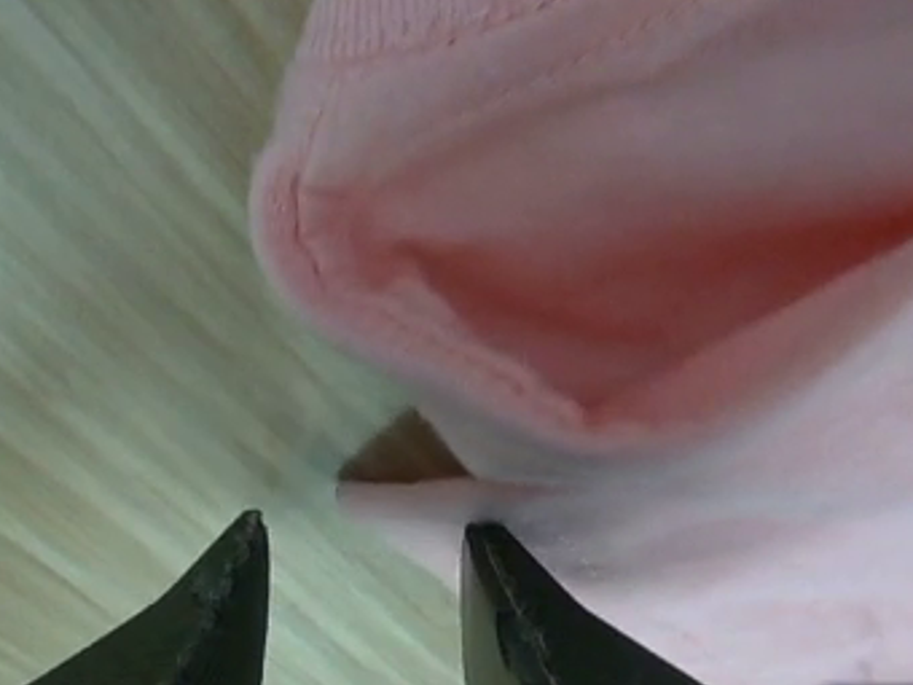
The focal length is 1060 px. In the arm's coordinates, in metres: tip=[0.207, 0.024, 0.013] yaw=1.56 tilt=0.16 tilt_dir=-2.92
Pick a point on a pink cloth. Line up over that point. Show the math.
Pink cloth: at (763, 130)
Spot straight below the gripper: (372, 526)
Error right in the image ≈ 0.040 m
Error up in the image ≈ 0.064 m
Image right, in the arm's axes = (cos(yaw), sin(yaw)) = (cos(1.56), sin(1.56)) = (0.011, 1.000)
Image up, in the arm's axes = (-sin(yaw), cos(yaw)) = (-1.000, 0.011)
Move = error right × image right + error up × image up = 0.040 × (0.011, 1.000) + 0.064 × (-1.000, 0.011) = (-0.064, 0.041) m
New position = tip + move = (0.207, 0.024) + (-0.064, 0.041) = (0.143, 0.065) m
Distance to move = √((-0.064)² + 0.041²) = 0.076 m
Already lined up (within 0.02 m)? 0.076 ≥ 0.02, so no
